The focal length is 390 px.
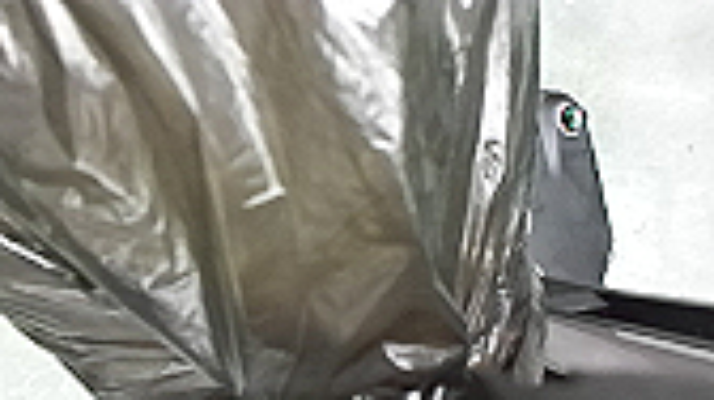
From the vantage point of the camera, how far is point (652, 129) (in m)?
1.115

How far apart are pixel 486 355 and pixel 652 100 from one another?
51.92 inches

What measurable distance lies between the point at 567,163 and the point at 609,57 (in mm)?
715

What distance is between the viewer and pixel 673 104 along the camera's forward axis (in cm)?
115.1

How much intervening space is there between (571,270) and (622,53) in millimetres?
875

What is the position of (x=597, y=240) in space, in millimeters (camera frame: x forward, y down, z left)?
(581, 61, -362)

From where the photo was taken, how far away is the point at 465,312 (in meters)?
0.138

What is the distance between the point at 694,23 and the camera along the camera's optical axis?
47.63 inches

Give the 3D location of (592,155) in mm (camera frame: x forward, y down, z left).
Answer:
(614, -72, -376)

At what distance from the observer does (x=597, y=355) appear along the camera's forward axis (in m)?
0.238

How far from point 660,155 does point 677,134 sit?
10.5 cm

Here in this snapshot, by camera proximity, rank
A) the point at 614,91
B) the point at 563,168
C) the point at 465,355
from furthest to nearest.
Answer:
the point at 614,91 → the point at 563,168 → the point at 465,355

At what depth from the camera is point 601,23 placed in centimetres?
107.6

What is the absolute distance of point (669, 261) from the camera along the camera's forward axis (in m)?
1.111

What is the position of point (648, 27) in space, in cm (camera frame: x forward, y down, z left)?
(113.7, -51.0, -86.0)

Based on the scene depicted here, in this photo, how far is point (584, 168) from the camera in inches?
23.65

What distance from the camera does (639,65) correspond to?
3.655 ft

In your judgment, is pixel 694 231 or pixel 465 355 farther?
pixel 694 231

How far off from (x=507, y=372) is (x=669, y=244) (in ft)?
4.235

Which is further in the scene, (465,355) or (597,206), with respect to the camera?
(597,206)

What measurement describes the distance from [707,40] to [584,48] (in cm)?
53.5

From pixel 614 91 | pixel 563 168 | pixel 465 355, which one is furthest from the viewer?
pixel 614 91

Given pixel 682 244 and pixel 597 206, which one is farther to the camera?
pixel 682 244
